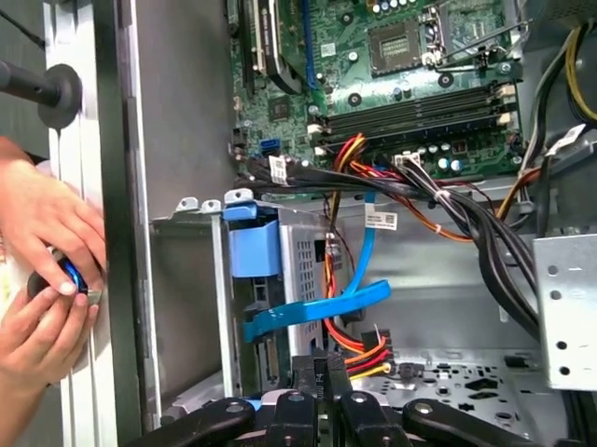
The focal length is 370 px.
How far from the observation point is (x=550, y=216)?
0.712ft

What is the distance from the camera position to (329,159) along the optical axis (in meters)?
0.33

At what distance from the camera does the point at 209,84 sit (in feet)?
1.09

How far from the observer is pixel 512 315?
0.18 meters

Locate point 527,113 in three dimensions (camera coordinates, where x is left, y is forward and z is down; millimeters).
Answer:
(-178, 282, -88)

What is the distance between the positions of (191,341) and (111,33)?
0.21 m

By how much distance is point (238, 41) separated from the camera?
0.37m

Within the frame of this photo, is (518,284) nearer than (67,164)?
Yes

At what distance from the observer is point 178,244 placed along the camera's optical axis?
273 millimetres

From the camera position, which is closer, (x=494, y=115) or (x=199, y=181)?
(x=494, y=115)

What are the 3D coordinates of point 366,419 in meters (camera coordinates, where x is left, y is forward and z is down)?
(-0.019, 0.100, 0.052)

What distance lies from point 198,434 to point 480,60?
31.1cm

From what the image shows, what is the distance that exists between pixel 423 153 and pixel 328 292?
13.4 centimetres

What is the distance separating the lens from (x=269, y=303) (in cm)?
20.1

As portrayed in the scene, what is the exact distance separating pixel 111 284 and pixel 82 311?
255 millimetres

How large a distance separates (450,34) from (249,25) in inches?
7.31

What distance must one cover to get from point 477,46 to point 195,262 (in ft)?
0.91

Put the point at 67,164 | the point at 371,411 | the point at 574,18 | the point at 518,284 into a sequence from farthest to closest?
the point at 67,164
the point at 574,18
the point at 518,284
the point at 371,411

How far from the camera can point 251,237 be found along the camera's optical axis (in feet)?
0.66

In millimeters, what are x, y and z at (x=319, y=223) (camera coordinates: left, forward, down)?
(-17, 270, -2)

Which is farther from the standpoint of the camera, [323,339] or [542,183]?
[323,339]

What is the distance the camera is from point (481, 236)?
214 mm

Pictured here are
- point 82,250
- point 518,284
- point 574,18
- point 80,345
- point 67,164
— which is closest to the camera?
point 518,284
